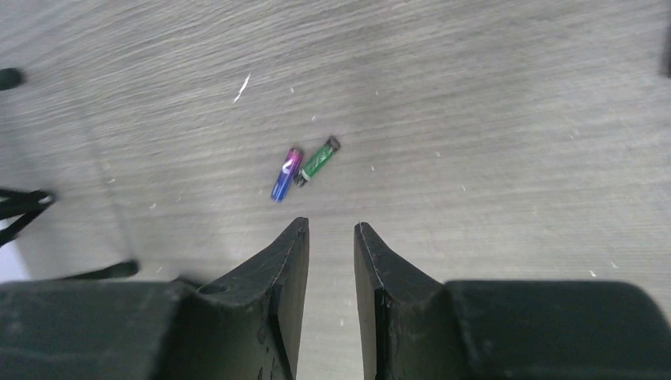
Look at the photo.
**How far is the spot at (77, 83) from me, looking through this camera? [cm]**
31.8 centimetres

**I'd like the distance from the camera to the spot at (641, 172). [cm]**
18.0 centimetres

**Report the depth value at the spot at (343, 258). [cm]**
26.6 centimetres

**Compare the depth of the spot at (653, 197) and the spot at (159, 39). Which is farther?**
The spot at (159, 39)

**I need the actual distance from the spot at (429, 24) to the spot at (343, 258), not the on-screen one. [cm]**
17.1 centimetres

